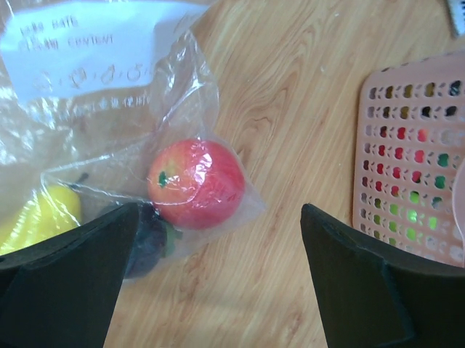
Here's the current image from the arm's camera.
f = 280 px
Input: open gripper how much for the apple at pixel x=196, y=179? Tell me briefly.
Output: Close to 8.0 centimetres.
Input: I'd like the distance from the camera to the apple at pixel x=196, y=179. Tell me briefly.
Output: Depth: 21.5 centimetres.
